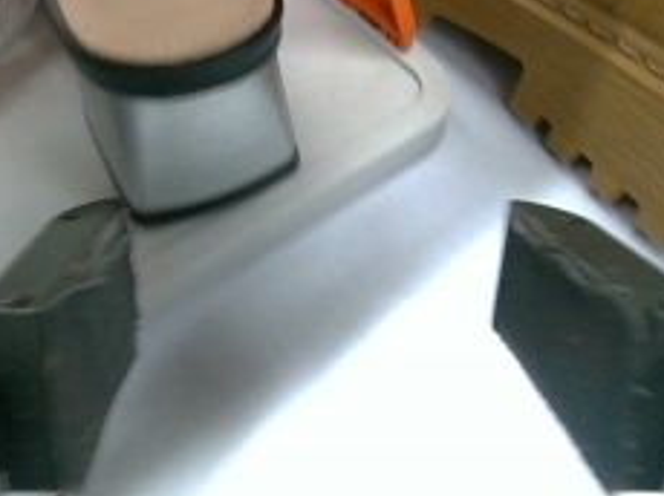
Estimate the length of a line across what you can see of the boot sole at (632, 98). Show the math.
Real size ~ 4.2 cm
Opposite edges: (590, 182), (658, 48)
Size in the image = sqrt((658 - 590)**2 + (182 - 48)**2) = 150 px
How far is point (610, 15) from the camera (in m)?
0.163
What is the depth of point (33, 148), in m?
0.188
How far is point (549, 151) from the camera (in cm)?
20.0
